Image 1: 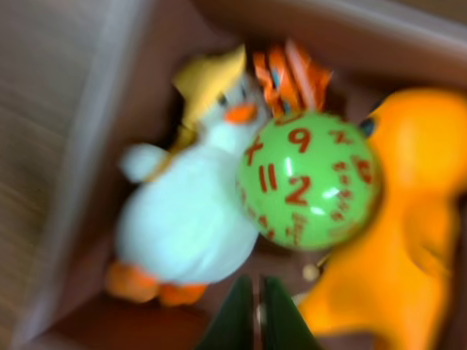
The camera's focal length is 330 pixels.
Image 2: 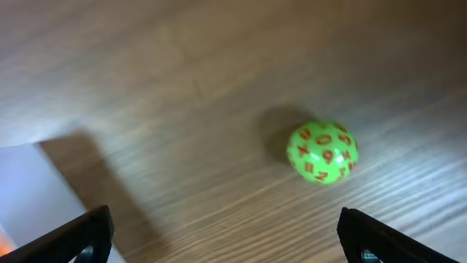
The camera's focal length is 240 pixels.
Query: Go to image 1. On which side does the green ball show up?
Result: Right.
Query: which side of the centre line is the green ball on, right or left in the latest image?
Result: Right.
